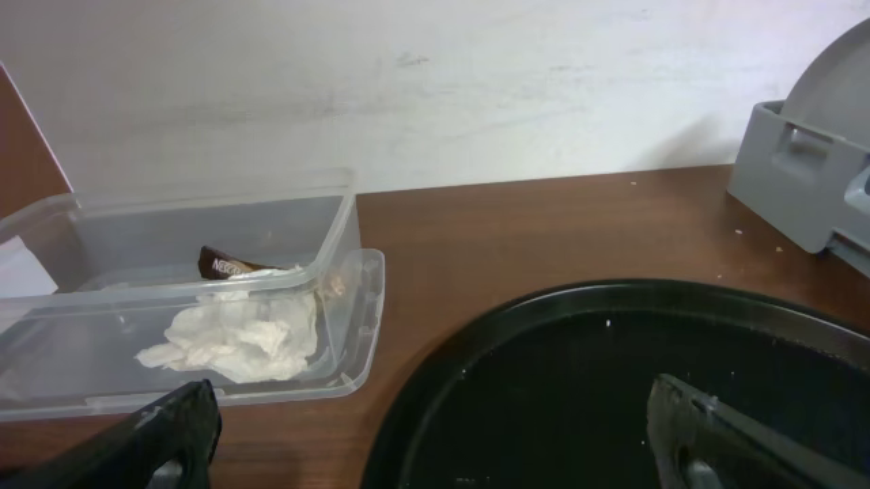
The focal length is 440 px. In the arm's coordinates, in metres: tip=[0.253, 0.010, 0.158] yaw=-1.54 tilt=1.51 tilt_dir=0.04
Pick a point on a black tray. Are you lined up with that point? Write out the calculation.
Black tray: pixel (518, 413)
Going straight down, the gripper lands: below the image
Error right in the image ≈ 0.039 m
Error up in the image ≈ 0.129 m
Image right, in the arm's axes = (cos(yaw), sin(yaw)) = (cos(-1.54), sin(-1.54)) = (0.031, -1.000)
Image up, in the arm's axes = (-sin(yaw), cos(yaw)) = (1.000, 0.031)
Move = error right * image right + error up * image up = 0.039 * (0.031, -1.000) + 0.129 * (1.000, 0.031) = (0.130, -0.035) m
New position = tip + move = (0.253, 0.010) + (0.130, -0.035) = (0.383, -0.025) m
Distance to move = sqrt(0.130^2 + (-0.035)^2) = 0.135 m
Lined up (within 0.02 m)? 0.135 >= 0.02, so no
